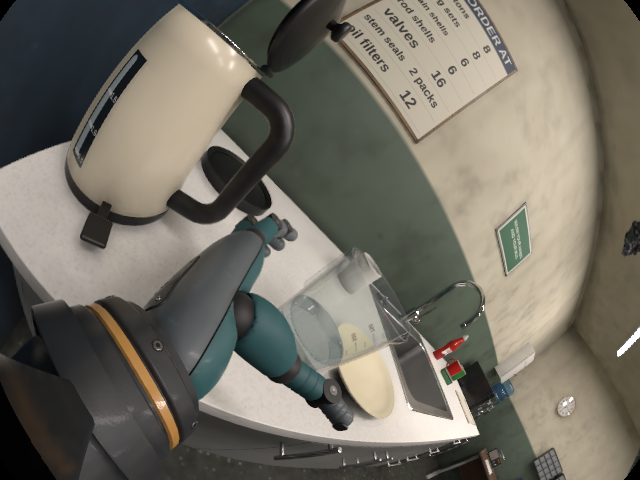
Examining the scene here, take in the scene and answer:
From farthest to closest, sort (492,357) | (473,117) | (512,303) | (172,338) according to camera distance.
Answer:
(492,357) → (512,303) → (473,117) → (172,338)

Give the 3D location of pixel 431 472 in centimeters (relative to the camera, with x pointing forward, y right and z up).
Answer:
(166.5, 142.8, -297.8)

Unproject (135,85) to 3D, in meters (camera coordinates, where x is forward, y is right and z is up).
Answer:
(0.108, -0.138, 0.116)

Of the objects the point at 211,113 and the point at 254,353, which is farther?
the point at 211,113

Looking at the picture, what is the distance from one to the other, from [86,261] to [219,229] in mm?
206

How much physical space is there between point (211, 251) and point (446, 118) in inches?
30.43

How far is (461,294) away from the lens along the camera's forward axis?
1007mm

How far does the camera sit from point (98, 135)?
11.6 cm

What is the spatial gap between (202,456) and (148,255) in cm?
106.7

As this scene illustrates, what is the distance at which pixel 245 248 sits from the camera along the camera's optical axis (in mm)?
115

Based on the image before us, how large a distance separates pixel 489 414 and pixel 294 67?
4052 millimetres

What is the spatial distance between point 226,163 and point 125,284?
1.152 ft

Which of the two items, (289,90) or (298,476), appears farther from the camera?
(298,476)

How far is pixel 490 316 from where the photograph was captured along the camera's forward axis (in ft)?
3.804

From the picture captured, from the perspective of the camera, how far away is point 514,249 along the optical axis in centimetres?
88.8

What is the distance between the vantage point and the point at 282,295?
0.355m

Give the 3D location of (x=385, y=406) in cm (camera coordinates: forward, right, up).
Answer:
(34.0, 12.0, -30.5)

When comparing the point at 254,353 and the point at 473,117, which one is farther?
the point at 473,117

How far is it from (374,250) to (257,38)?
0.793 meters

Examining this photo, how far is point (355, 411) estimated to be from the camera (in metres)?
0.292

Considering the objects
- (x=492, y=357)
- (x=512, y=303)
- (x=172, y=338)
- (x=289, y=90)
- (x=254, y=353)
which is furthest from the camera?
(x=492, y=357)

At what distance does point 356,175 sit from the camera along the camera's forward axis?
2.259 feet

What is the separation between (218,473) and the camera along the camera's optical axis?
58.5 cm
